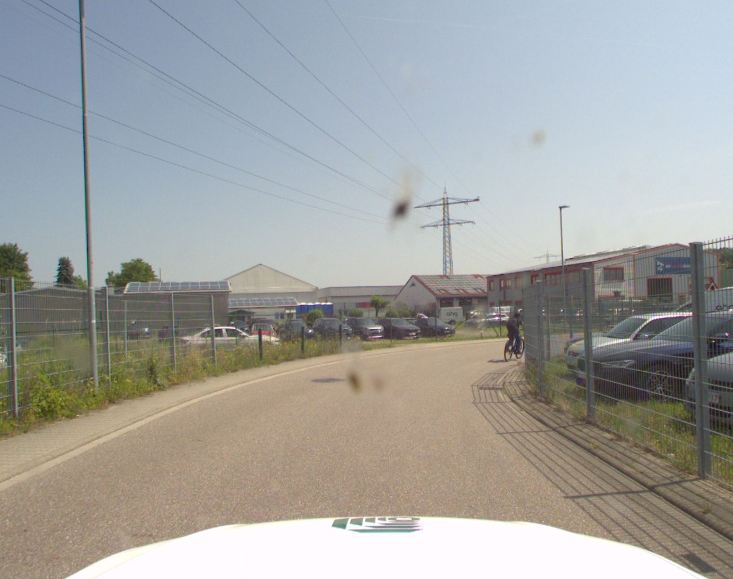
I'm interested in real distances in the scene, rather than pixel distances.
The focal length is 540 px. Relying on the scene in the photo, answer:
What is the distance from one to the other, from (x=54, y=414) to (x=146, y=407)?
136 cm

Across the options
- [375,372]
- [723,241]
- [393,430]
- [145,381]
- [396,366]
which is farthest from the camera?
[396,366]

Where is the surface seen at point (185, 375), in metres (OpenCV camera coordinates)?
(-4.30, 2.03, 12.74)

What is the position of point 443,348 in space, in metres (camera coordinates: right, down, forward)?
(3.39, 2.57, 23.32)

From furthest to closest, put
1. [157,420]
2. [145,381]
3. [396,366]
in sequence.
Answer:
[396,366] → [145,381] → [157,420]

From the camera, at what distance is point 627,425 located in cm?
645

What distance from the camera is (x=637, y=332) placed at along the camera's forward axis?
5.87m

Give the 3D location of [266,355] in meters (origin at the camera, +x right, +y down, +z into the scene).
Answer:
(-3.18, 2.09, 17.16)

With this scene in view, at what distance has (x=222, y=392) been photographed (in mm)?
11052

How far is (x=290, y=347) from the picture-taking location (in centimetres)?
1870

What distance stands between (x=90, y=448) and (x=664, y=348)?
6503mm

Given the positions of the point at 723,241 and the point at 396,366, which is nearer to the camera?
the point at 723,241

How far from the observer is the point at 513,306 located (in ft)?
234

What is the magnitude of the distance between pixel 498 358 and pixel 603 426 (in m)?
11.9

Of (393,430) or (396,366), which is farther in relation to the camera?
(396,366)

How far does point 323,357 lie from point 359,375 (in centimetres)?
509

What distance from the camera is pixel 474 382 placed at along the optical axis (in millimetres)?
12238

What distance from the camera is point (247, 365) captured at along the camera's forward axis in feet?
51.0

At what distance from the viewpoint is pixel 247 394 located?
1073 centimetres

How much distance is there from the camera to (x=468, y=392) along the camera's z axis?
10761 millimetres

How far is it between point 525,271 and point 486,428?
230ft

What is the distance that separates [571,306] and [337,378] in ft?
22.3

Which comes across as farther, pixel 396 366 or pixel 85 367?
pixel 396 366
